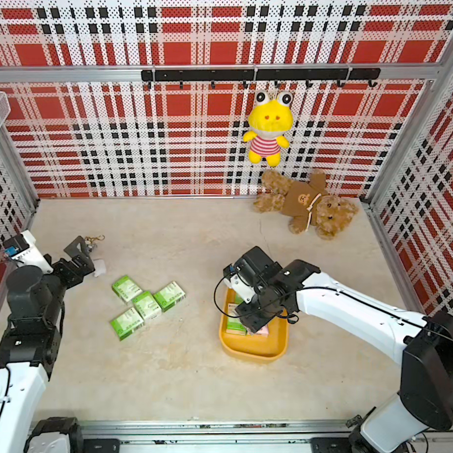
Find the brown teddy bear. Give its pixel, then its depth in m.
(308, 205), 1.114 m
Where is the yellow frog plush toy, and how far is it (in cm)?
(266, 139), 99.9 cm
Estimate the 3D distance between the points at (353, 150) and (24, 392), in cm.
109.7
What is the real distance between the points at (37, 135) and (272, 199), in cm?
75.0
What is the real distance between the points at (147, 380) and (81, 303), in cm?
28.2
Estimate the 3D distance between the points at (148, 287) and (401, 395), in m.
0.660
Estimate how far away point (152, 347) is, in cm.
90.7
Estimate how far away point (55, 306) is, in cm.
64.0
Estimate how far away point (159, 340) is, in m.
0.931
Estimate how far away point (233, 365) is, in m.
0.877
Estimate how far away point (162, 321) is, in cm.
95.8
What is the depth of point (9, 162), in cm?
110.2
